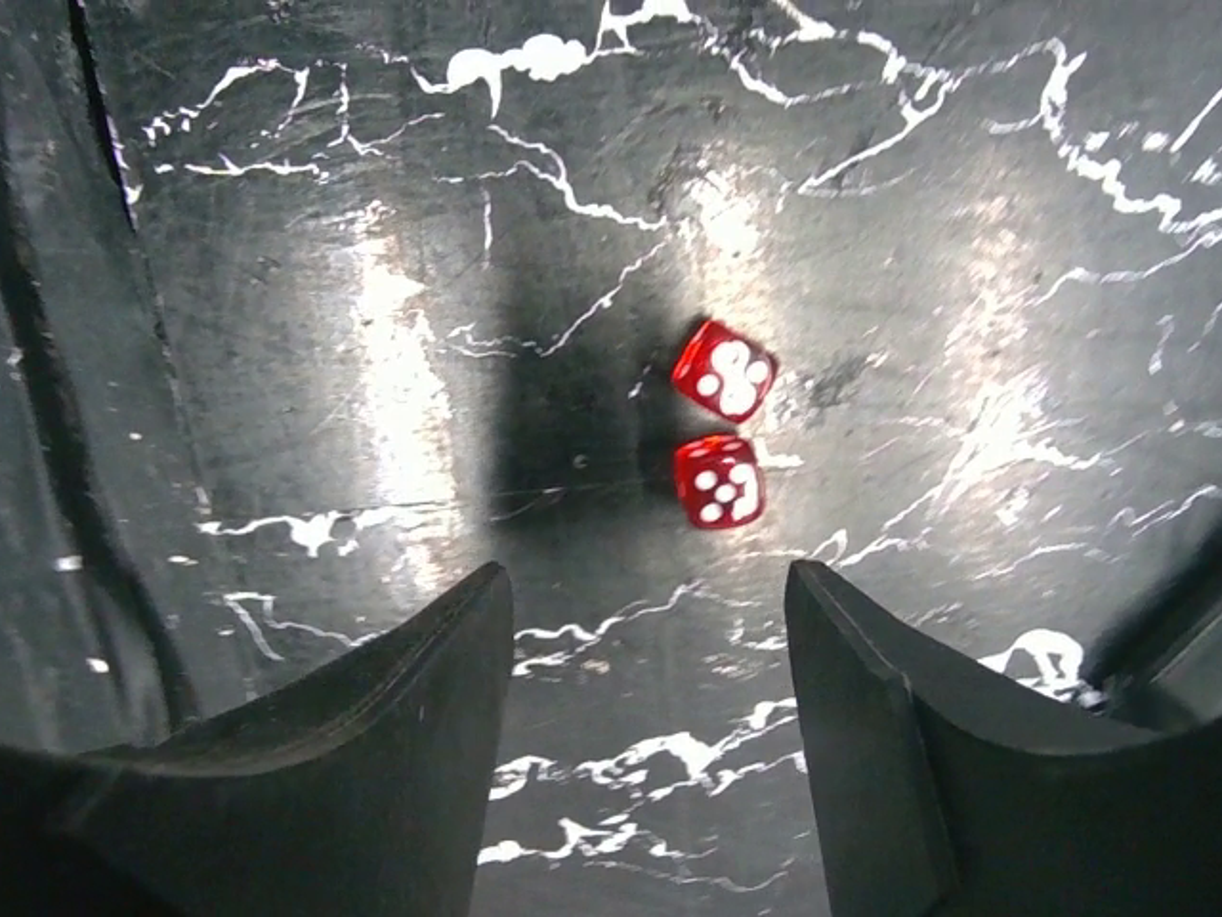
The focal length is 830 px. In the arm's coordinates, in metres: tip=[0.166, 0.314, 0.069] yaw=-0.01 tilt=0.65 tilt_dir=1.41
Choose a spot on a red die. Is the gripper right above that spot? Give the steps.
Red die: at (722, 373)
Where the gripper would land: (624, 497)
Gap right in the image ≈ 0.020 m
Gap up in the image ≈ 0.032 m
Image right, in the arm's axes = (cos(yaw), sin(yaw)) = (cos(-0.01), sin(-0.01)) = (1.000, -0.010)
Image up, in the arm's axes = (-sin(yaw), cos(yaw)) = (0.010, 1.000)
Move = gap right * image right + gap up * image up = 0.020 * (1.000, -0.010) + 0.032 * (0.010, 1.000) = (0.020, 0.032) m
Goal = tip + move = (0.166, 0.314) + (0.020, 0.032) = (0.186, 0.346) m
Distance to move = sqrt(0.020^2 + 0.032^2) = 0.038 m
Lined up (within 0.02 m)? 0.038 >= 0.02, so no
